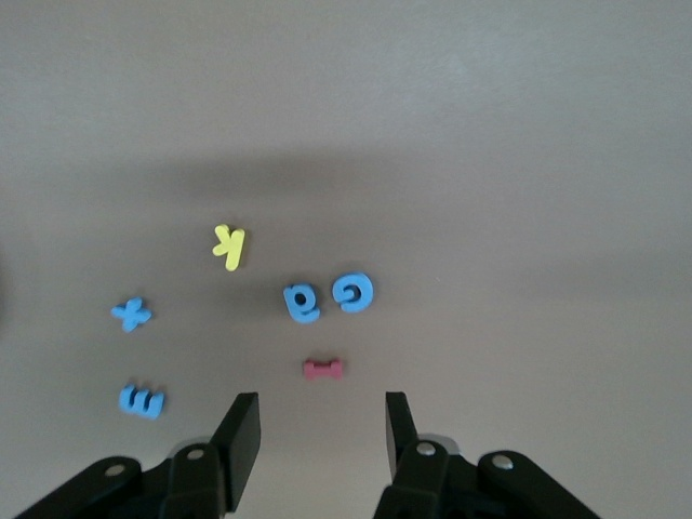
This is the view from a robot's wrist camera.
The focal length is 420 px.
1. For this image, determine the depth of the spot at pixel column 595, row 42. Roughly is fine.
The z-distance from the camera to the spot at pixel column 595, row 42 is 28 cm.
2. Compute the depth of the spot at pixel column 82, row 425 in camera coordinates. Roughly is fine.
Measured from the camera, the spot at pixel column 82, row 425 is 40 cm away.
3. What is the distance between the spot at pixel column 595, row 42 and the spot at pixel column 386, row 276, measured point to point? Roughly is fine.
The Euclidean distance from the spot at pixel column 595, row 42 to the spot at pixel column 386, row 276 measures 22 cm.
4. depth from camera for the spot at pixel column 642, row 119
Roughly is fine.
The camera depth at the spot at pixel column 642, row 119 is 29 cm.
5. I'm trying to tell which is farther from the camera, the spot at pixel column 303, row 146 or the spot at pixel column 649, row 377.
Given the spot at pixel column 303, row 146 and the spot at pixel column 649, row 377, the farther one from the lens is the spot at pixel column 649, row 377.
